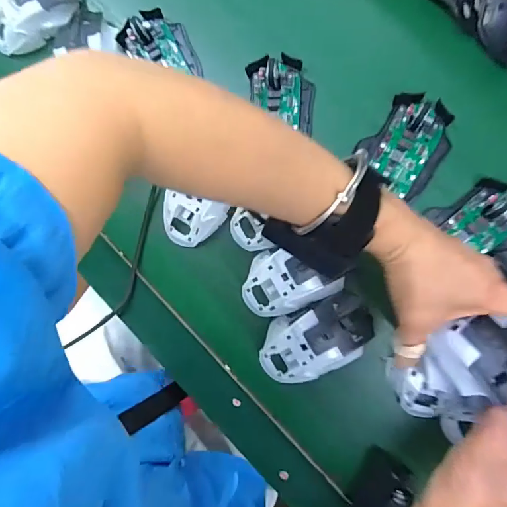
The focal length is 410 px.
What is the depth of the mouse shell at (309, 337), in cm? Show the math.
Opposite edges: (260, 364), (372, 317)
Real size: about 12.0 cm
Size in the image = sqrt((372 - 260)^2 + (364 - 317)^2) = 121 px
Distance from the camera = focal length * real size / size in the image = 410 * 12.0 / 121 = 40.7 cm
